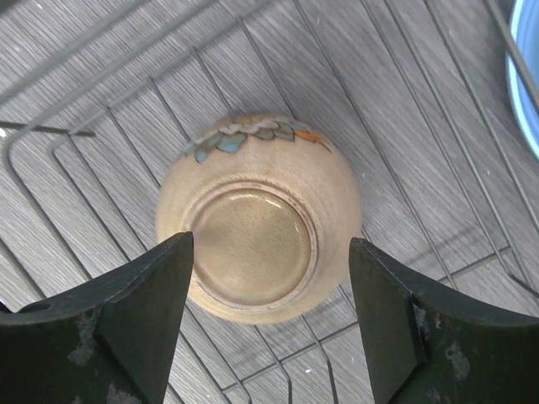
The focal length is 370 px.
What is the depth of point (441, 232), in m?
0.237
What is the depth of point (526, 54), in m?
0.189
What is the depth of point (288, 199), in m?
0.150
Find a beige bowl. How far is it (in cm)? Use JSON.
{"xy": [259, 191], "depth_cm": 14.9}
